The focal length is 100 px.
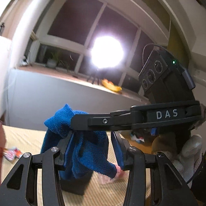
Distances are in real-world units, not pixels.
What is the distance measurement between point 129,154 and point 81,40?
1.477 m

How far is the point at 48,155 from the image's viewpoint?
59 mm

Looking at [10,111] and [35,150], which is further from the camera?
[10,111]

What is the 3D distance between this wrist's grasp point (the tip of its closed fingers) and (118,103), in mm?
850

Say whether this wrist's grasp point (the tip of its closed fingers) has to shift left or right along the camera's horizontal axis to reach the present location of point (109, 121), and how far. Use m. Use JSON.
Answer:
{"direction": "right", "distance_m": 0.018}

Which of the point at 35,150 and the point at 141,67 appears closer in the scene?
the point at 35,150

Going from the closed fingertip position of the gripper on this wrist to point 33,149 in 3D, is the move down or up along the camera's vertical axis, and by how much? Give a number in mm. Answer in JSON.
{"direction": "down", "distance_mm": 131}

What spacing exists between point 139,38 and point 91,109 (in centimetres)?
179.5

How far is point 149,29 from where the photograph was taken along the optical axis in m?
1.476

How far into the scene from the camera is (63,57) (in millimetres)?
1163

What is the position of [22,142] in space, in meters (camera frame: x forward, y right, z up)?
(0.254, -0.301, -0.149)

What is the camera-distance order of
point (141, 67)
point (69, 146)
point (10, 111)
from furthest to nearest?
point (141, 67) > point (10, 111) > point (69, 146)

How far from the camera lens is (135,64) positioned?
1.817 meters

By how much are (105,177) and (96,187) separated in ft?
0.177

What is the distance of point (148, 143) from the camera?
1.097m

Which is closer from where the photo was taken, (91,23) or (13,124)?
(13,124)

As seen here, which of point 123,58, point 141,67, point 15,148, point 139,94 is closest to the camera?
point 15,148

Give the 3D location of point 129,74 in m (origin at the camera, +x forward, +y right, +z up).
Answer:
(1.855, 0.545, 0.570)

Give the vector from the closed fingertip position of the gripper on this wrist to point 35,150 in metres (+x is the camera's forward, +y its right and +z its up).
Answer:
(0.128, -0.226, -0.135)

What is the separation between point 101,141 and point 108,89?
847mm

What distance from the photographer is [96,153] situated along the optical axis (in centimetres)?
10.5

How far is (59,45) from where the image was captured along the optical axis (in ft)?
3.482

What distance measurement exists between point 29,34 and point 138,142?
1611 millimetres

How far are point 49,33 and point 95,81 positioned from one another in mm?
953

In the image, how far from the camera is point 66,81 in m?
0.647

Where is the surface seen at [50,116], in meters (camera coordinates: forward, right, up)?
(0.685, -0.406, -0.103)

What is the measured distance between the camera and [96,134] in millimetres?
111
